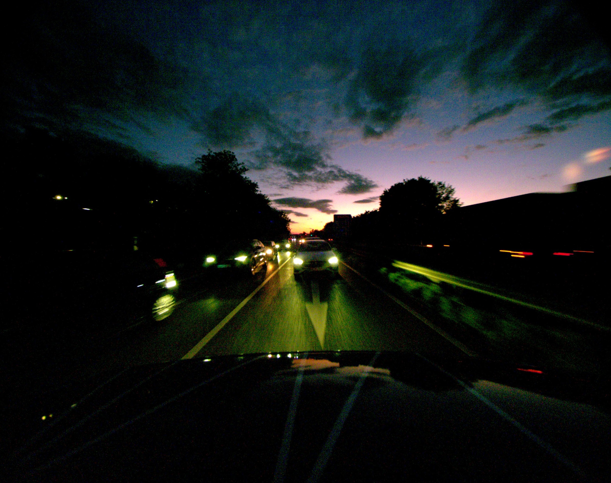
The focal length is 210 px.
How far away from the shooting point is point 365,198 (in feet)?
45.8

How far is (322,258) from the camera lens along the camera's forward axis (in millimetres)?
8540

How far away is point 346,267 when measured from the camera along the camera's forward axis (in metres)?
11.4

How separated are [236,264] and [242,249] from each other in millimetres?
3246

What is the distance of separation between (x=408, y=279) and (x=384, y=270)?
123 cm

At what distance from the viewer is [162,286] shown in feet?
13.7

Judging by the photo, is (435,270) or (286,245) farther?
(286,245)

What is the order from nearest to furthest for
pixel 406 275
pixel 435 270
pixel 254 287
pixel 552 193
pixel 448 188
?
pixel 435 270, pixel 406 275, pixel 254 287, pixel 552 193, pixel 448 188

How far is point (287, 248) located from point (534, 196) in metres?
23.2

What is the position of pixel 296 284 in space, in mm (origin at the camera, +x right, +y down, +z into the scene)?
(-366, 1466, 7824)

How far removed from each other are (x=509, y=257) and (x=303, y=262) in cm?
1264

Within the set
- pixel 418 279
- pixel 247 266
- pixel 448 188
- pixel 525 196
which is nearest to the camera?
pixel 418 279

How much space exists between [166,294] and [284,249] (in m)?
24.9

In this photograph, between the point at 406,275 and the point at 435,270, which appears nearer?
the point at 435,270

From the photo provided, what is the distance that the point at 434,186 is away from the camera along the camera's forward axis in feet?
111

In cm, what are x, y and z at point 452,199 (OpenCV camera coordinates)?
(2376, -727, 3492)

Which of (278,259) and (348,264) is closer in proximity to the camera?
(348,264)

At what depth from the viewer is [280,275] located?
9.89 metres

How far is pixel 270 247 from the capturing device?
57.7ft

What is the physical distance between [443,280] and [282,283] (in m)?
5.10

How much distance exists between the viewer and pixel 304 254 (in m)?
9.23

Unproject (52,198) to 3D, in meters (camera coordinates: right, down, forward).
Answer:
(-27.89, -4.92, 23.57)

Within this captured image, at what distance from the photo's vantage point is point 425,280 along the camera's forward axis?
5.34m
